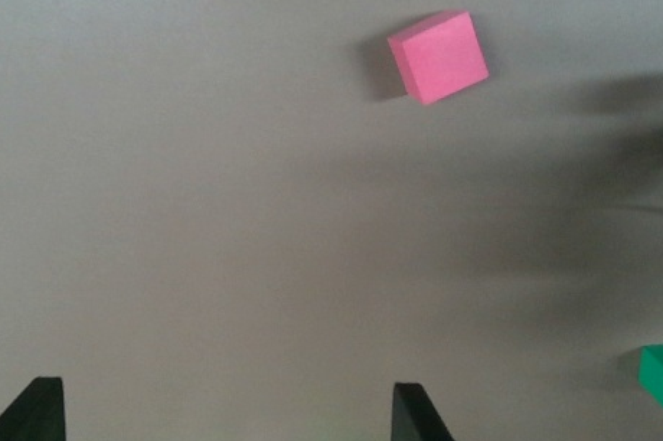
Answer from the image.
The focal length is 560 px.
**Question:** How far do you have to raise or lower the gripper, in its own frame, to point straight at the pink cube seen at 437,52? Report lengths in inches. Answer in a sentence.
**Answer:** Go 6.3 inches up.

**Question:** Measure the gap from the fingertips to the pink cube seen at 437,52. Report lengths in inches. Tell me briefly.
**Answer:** My estimate: 15.4 inches.

